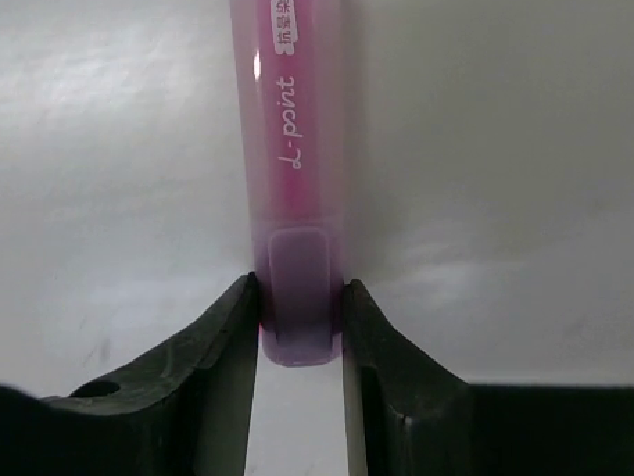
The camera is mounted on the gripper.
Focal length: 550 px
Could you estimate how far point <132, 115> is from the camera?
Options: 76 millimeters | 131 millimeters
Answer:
131 millimeters
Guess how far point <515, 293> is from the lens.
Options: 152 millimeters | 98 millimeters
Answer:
152 millimeters
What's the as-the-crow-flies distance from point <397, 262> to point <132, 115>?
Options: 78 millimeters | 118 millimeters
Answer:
78 millimeters
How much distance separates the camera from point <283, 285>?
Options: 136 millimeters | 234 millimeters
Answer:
136 millimeters
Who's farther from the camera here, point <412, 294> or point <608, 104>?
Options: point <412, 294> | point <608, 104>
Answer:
point <412, 294>
